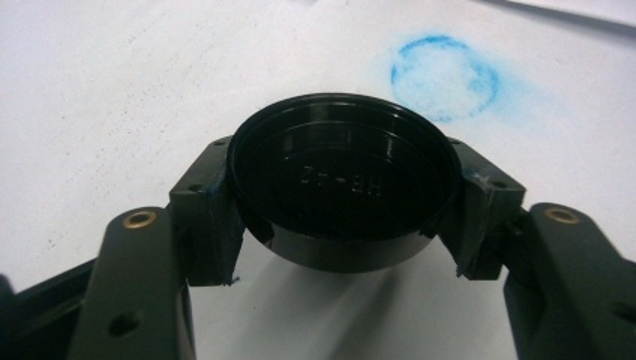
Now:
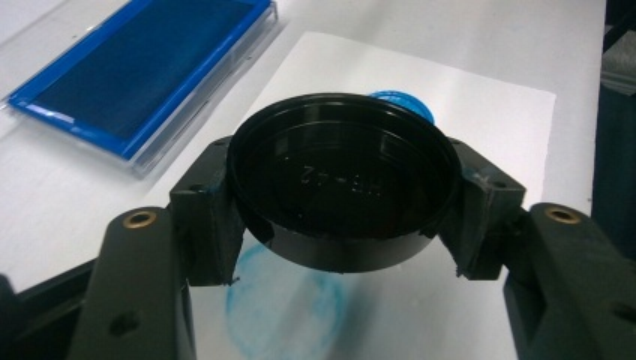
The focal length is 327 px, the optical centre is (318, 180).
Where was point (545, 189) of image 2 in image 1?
out of view
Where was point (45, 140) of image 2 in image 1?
out of view
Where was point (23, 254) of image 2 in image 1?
[218, 38]
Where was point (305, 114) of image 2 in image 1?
on the gripper
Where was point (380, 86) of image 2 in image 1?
out of view
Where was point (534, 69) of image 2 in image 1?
out of view
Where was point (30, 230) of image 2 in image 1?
[221, 23]
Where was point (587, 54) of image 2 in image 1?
out of view
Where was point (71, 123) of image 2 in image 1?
out of view
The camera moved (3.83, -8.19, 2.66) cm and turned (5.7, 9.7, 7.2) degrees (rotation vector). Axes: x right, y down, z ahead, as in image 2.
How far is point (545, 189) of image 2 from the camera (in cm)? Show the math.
Same point in image 1: out of view, so can't triangulate
Depth by eye ~ 14.8 cm
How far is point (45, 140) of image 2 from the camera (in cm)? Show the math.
Same point in image 1: out of view, so can't triangulate
Depth by eye ~ 17.3 cm
